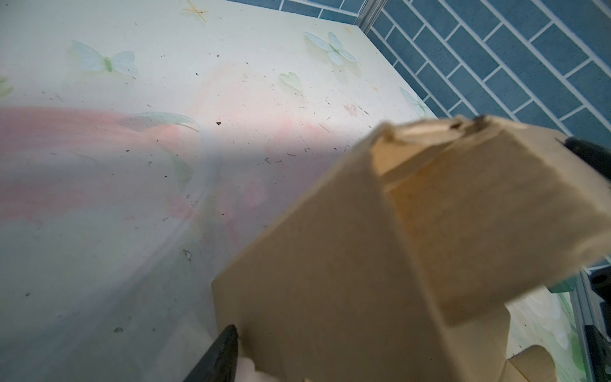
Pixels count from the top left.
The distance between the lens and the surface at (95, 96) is 0.16 meters.
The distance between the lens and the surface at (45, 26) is 0.17 meters.
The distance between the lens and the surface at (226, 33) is 0.28 meters.
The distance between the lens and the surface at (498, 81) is 0.48 meters.
